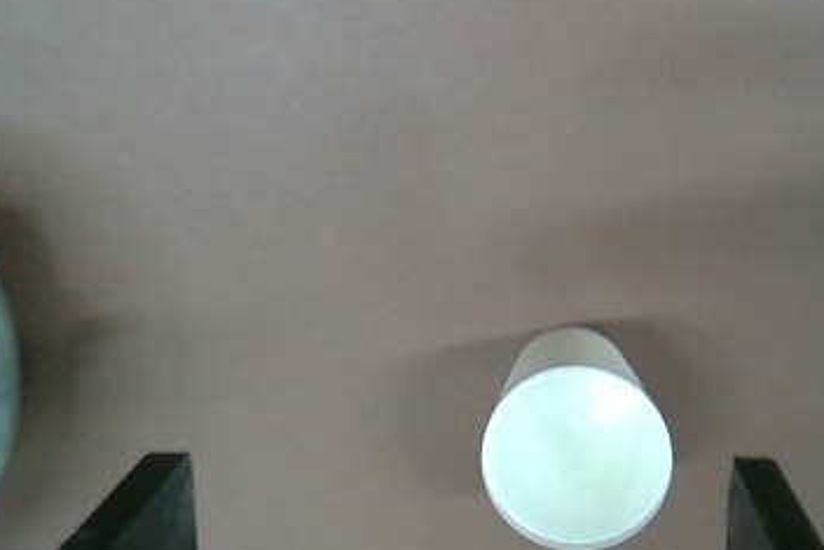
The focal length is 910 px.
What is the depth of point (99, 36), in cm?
42.6
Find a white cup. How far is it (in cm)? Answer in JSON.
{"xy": [574, 457], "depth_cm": 35.9}
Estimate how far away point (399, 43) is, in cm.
42.5
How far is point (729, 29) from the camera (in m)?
0.42
